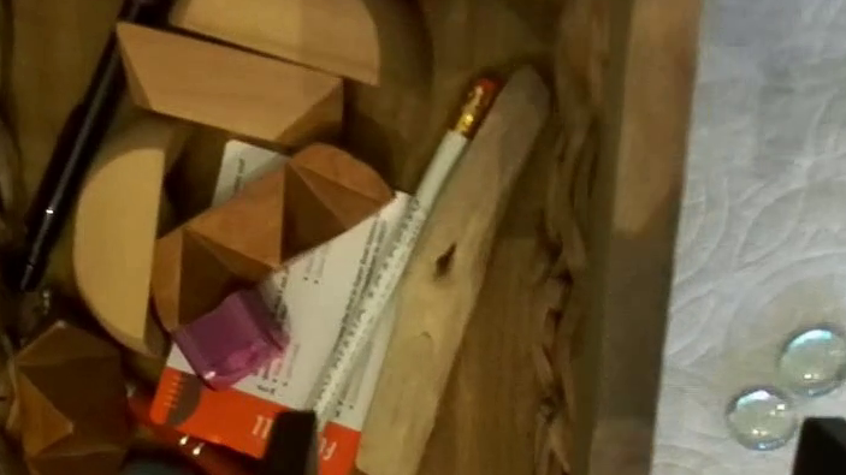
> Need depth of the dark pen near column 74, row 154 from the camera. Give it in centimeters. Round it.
25 centimeters
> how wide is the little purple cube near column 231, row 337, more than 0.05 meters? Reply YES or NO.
NO
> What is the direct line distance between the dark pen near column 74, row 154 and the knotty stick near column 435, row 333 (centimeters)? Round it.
12 centimeters
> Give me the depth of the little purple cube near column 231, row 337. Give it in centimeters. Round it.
25 centimeters
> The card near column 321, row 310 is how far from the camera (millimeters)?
260 millimeters
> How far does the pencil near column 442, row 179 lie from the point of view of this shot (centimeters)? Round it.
25 centimeters
